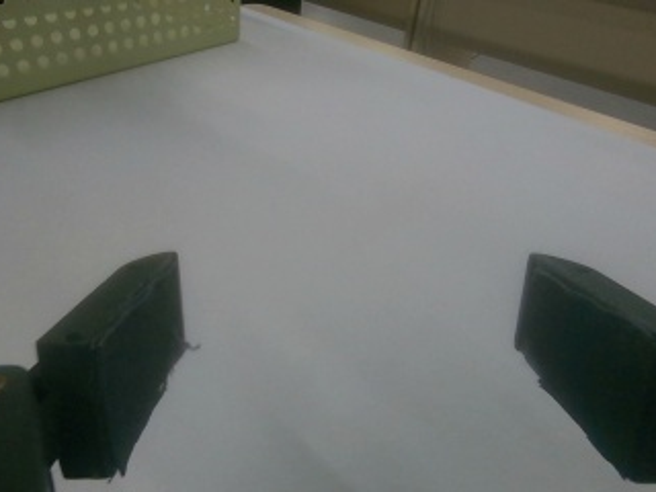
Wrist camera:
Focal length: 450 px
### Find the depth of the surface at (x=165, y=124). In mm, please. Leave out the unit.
324

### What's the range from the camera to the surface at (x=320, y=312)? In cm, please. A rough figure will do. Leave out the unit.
20

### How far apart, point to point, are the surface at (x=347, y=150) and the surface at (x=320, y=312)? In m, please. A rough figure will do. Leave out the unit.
0.15

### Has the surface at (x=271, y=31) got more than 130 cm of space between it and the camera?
No

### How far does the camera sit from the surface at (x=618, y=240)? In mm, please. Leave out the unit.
254

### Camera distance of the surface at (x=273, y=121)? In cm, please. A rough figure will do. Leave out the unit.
34

